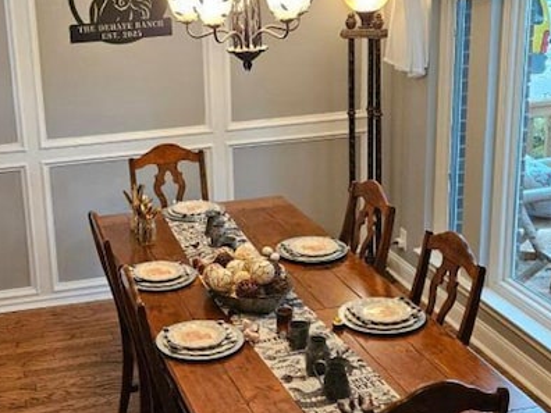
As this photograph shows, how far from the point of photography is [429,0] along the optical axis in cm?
483

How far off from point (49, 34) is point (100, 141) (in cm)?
67

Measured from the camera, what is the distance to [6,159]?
5048 mm

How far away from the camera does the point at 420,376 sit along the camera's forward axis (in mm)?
2958

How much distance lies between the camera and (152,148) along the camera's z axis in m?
5.21

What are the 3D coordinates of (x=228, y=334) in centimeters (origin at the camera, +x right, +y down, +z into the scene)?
(-16, 44, 317)

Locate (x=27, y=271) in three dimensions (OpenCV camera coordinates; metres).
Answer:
(-1.44, 0.38, 5.28)

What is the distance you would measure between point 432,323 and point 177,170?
76.6 inches

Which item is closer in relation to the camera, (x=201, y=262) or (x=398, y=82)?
(x=201, y=262)

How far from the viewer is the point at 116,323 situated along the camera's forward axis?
514cm

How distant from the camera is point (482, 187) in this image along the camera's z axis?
470 centimetres

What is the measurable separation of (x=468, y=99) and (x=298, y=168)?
127 centimetres

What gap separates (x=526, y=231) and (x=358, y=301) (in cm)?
153

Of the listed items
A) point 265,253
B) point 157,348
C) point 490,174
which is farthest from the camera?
point 490,174

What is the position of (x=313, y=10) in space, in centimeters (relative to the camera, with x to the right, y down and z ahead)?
(22, -113, 532)

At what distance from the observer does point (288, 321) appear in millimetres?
3253

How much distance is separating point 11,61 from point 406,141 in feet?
7.45

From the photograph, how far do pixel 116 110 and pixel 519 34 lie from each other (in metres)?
2.21

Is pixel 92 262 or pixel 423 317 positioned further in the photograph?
pixel 92 262

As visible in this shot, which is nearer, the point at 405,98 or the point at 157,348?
the point at 157,348

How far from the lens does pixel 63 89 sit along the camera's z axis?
5.05 metres

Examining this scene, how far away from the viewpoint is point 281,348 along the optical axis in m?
3.14

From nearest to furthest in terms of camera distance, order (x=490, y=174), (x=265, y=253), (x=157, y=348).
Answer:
(x=157, y=348) < (x=265, y=253) < (x=490, y=174)
